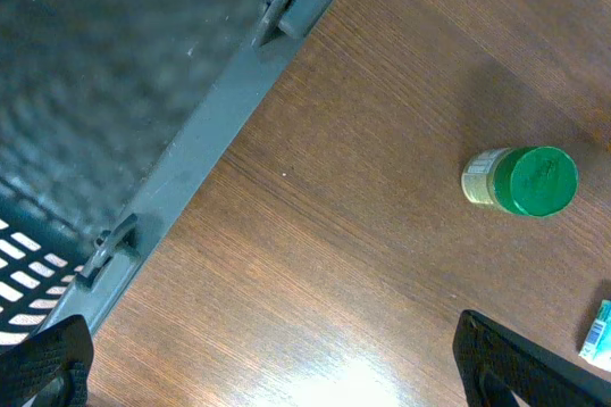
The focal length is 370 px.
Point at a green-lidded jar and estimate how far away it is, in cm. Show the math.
Position in the image: (518, 180)
Endpoints: (519, 148), (519, 214)
Span in pixels = 214 - 148 = 66 px
Physical span ≈ 6.2 cm
Depth = focal length · physical span / span in pixels = 370 · 6.2 / 66 = 34.8 cm
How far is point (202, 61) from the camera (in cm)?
35.9
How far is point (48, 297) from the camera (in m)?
0.29
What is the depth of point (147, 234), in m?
0.23
